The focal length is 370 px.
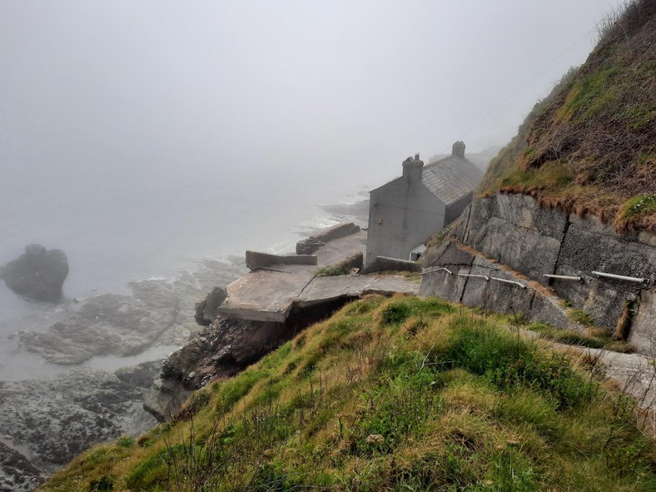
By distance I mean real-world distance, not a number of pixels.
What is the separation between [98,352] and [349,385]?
3044 cm

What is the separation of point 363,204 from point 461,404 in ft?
230

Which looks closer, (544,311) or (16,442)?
(544,311)

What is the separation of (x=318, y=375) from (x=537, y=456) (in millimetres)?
3479

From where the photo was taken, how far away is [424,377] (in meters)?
3.98

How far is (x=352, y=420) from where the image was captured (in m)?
3.76

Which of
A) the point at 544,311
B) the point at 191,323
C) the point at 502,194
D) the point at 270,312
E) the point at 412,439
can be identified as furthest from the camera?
the point at 191,323

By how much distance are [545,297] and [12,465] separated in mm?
21903

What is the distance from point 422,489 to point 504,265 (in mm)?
5935

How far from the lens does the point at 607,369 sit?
3971 millimetres

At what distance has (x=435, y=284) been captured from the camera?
10193 millimetres

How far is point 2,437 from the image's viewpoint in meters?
18.4

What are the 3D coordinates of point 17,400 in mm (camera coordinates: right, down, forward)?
(-18719, 9319, 22296)

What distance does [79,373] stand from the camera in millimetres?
24930

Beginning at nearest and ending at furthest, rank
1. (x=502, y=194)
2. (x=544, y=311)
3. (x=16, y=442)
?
1. (x=544, y=311)
2. (x=502, y=194)
3. (x=16, y=442)

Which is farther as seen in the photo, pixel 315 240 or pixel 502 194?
pixel 315 240

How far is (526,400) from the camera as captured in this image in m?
3.41

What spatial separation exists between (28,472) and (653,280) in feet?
72.6

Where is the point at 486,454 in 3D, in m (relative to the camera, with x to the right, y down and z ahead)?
(1.22, 1.60, 2.87)

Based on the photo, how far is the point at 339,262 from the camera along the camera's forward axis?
17147 millimetres

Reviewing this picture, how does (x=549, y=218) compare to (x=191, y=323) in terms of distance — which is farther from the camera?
(x=191, y=323)

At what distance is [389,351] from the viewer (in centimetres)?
517

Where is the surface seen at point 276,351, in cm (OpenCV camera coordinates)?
(-121, 249, 876)
